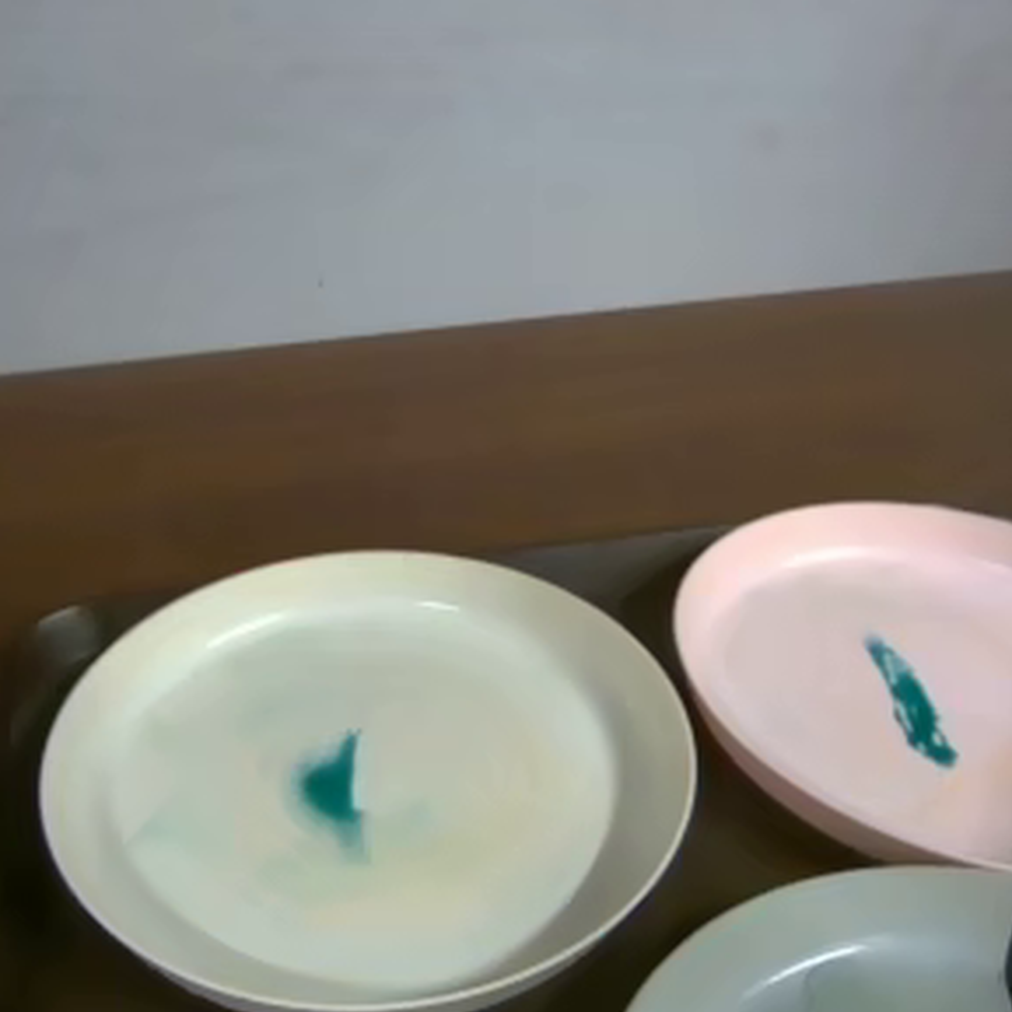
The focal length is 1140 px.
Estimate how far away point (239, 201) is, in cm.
58.5
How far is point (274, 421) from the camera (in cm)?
54.8
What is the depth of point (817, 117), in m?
0.655
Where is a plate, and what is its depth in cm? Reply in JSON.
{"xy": [369, 768], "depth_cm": 34.7}
